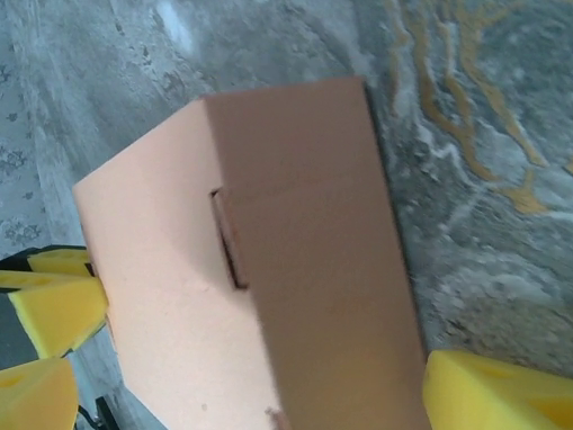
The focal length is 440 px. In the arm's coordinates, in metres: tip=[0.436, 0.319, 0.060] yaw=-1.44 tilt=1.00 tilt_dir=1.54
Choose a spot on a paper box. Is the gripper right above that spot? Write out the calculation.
Paper box: pixel (241, 238)
Spot straight below the gripper: (249, 374)
Offset right in the picture ≈ 0.000 m
Offset up in the picture ≈ 0.031 m
Picture right, in the arm's axes = (cos(yaw), sin(yaw)) = (cos(-1.44), sin(-1.44)) = (0.130, -0.991)
Picture up, in the arm's axes = (-sin(yaw), cos(yaw)) = (0.991, 0.130)
Move = offset right × picture right + offset up × picture up = 0.000 × (0.130, -0.991) + 0.031 × (0.991, 0.130) = (0.031, 0.004) m
Target = tip + move = (0.436, 0.319) + (0.031, 0.004) = (0.467, 0.323) m
Length of the move = √(0.031² + 0.004²) = 0.031 m
Lined up (within 0.02 m)? 0.031 ≥ 0.02, so no
